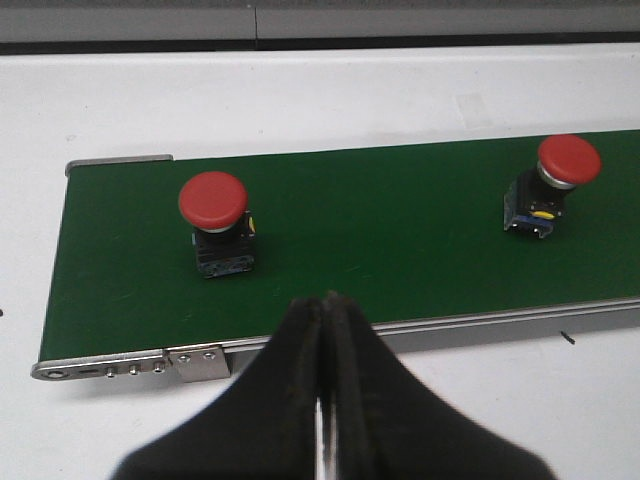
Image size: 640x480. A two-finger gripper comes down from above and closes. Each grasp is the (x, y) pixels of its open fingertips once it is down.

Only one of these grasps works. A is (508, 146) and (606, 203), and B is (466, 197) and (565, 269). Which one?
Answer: A

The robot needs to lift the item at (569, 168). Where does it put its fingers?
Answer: [[508, 160], [588, 211]]

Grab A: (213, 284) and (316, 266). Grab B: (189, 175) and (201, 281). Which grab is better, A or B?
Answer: B

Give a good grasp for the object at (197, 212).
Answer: [[169, 234], [267, 214]]

